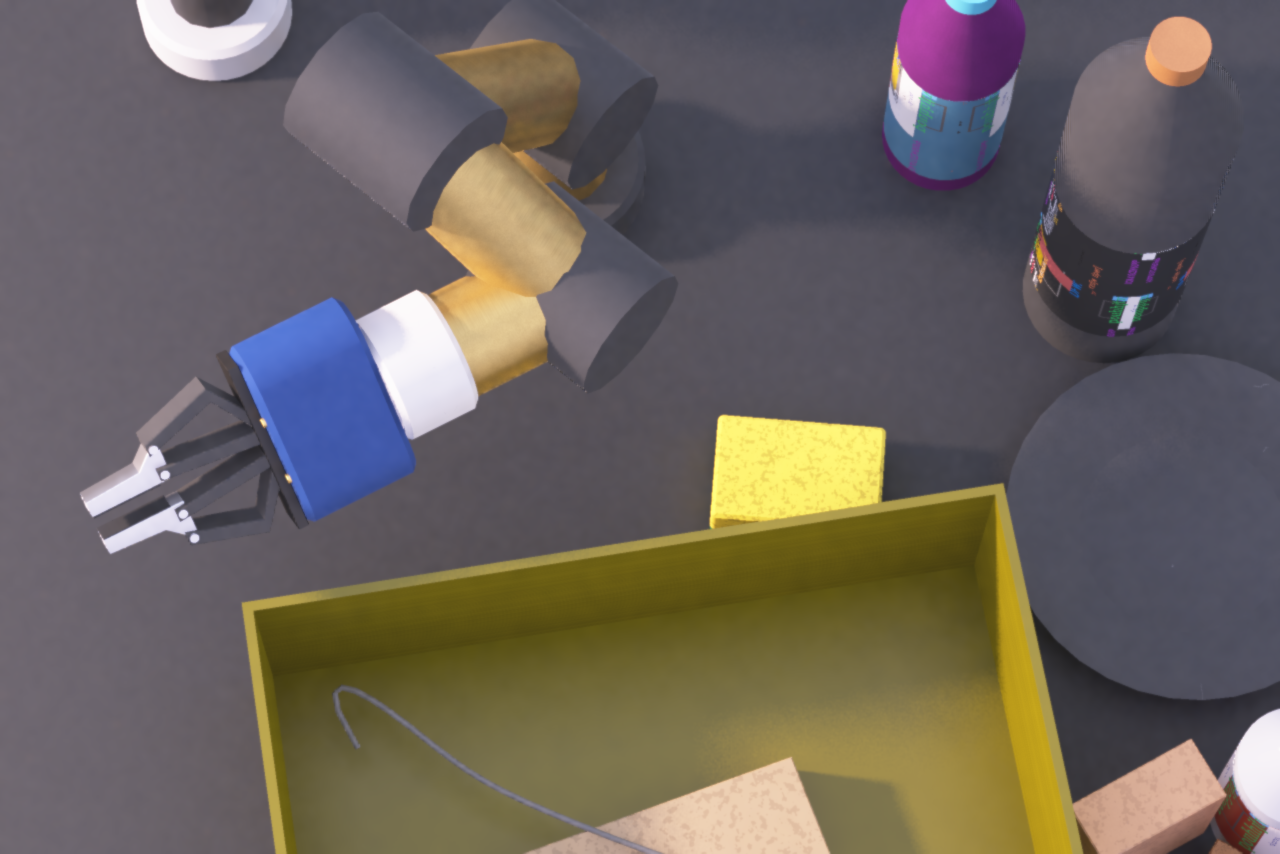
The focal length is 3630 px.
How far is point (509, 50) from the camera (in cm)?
188.5
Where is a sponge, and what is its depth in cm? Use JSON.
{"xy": [792, 469], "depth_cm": 199.1}
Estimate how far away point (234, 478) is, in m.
1.82
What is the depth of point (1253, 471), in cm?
202.0
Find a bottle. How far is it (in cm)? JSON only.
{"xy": [1132, 193], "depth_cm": 183.5}
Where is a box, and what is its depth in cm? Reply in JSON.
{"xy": [1151, 806], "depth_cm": 187.3}
